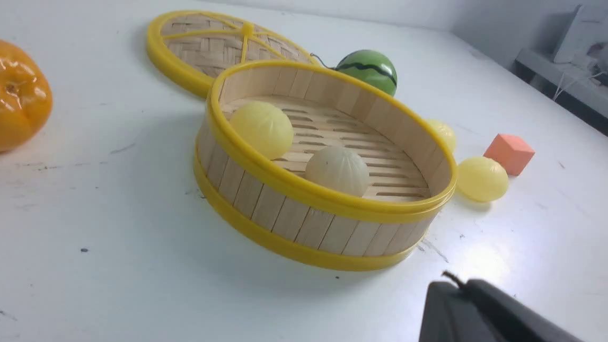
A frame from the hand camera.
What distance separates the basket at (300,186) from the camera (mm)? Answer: 326 mm
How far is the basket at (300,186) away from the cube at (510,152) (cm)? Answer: 36.0 cm
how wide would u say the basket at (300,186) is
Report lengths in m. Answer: 0.196 m
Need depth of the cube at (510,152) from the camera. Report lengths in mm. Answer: 569 mm
